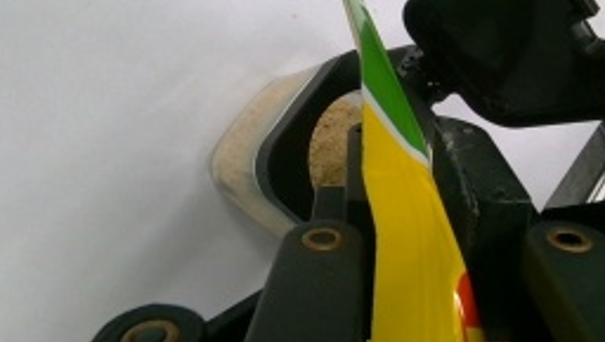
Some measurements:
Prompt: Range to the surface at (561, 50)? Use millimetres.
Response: 160 mm

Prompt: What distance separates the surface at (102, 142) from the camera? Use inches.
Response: 9.5 in

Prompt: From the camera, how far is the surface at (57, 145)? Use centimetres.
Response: 23.3 cm

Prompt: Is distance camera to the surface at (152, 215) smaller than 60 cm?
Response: Yes

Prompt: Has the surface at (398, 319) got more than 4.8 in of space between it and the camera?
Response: No

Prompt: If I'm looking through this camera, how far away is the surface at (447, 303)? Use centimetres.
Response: 7.2 cm

